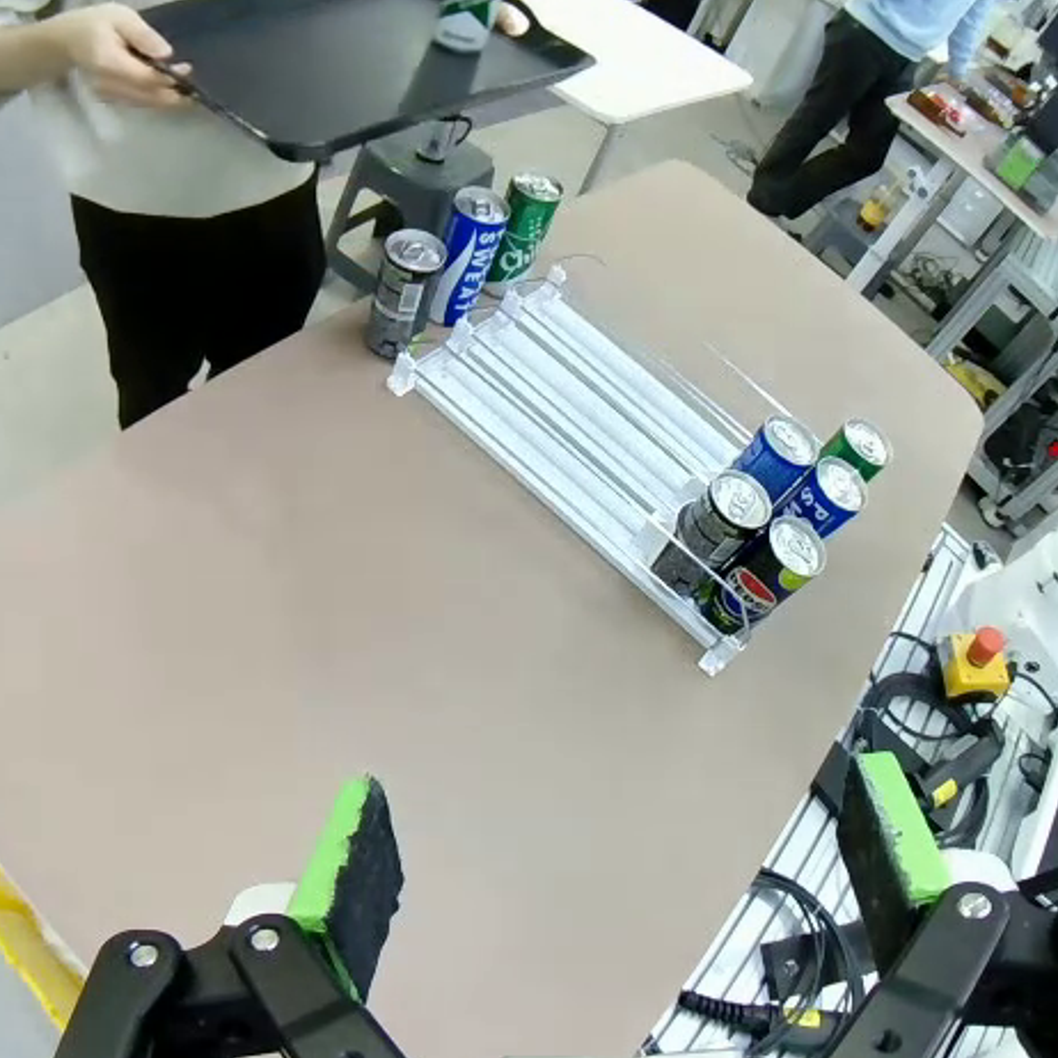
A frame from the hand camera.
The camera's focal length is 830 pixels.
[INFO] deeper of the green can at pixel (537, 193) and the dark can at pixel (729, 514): The green can
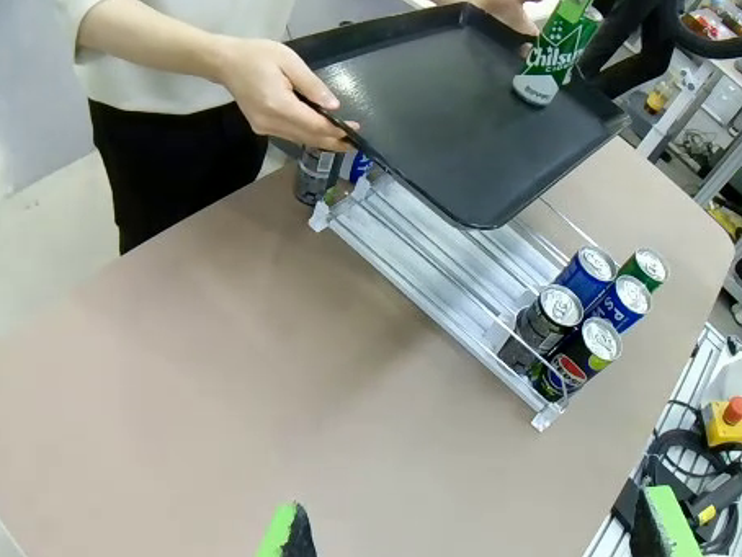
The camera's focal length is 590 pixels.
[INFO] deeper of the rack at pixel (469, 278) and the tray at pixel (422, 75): The rack
